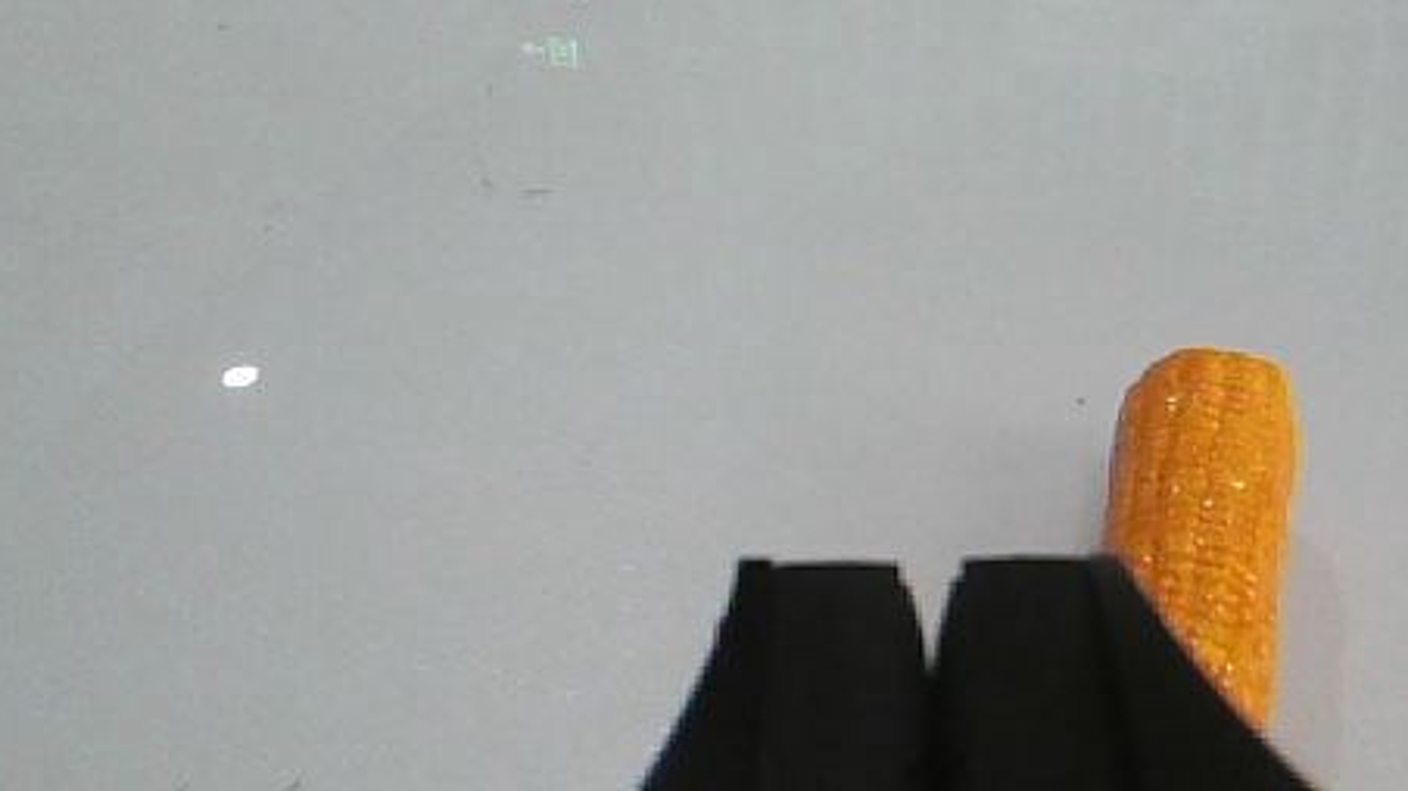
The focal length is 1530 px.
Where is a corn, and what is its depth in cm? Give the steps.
Pixel: (1203, 468)
Opposite edges: (1107, 525), (1283, 541)
Apparent span = sqrt((1283 - 1107)^2 + (541 - 525)^2) = 177 px
Actual span ≈ 3.9 cm
Distance = focal length * actual span / apparent span = 1530 * 3.9 / 177 = 33.7 cm
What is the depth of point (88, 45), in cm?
70.7
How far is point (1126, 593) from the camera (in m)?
0.105
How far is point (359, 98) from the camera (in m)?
0.650
